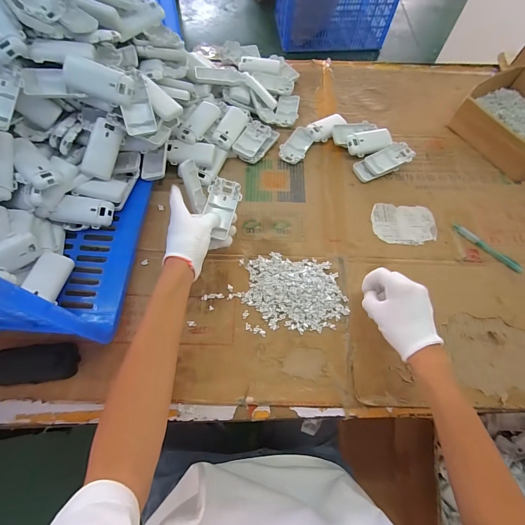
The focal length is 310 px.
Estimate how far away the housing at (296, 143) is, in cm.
63.0
